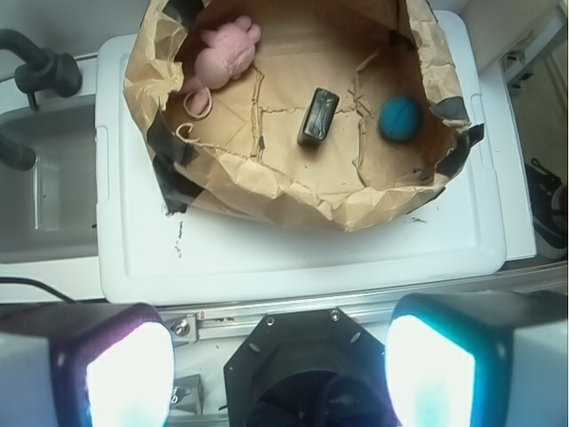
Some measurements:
### Find the distance between the point at (x=155, y=226) and the camera.
0.288 meters

### What depth does the camera see the point at (x=114, y=52) at?
0.308 meters

### How far does the camera sit from the point at (x=264, y=117)?
0.294 meters

### 0.61 meters: is the point at (x=380, y=76) farther than that from the camera? (yes/no)
no

### distance from camera to the point at (x=468, y=44)?
0.293 meters

